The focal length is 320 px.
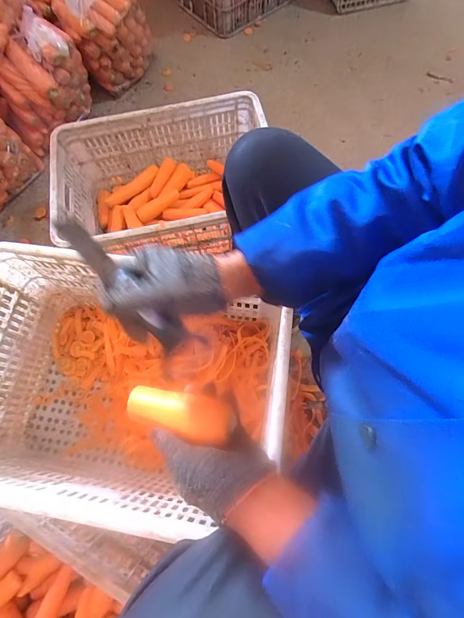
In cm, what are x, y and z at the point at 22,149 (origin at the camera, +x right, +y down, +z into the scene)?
(-66.9, -51.3, 99.4)

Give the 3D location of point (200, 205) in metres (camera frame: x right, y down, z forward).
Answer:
(-0.096, -0.310, 0.946)

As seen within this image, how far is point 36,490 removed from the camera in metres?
0.521

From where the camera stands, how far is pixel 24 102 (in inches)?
38.46

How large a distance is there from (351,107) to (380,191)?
1032mm

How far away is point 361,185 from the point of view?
0.319 m

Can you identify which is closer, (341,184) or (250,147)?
(341,184)

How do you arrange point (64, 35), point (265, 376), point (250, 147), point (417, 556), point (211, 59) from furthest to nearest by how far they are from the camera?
point (211, 59)
point (64, 35)
point (265, 376)
point (250, 147)
point (417, 556)

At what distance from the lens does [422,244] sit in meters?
0.211

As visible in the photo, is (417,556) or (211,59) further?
(211,59)

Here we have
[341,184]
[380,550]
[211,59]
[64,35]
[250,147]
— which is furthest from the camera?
[211,59]

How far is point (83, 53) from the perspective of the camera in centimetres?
103.1

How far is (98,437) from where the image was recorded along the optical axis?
799mm

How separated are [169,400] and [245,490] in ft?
0.406

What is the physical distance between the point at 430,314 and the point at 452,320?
0.014 meters

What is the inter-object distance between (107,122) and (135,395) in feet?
2.445

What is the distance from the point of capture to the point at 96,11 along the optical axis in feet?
3.184

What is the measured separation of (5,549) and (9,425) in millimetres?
240

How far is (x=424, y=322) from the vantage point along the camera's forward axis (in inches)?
8.47

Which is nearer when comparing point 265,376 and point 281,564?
point 281,564

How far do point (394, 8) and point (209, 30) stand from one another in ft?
2.627

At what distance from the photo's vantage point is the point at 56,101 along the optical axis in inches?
39.37

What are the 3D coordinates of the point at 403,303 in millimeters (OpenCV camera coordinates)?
(120, -4, 229)
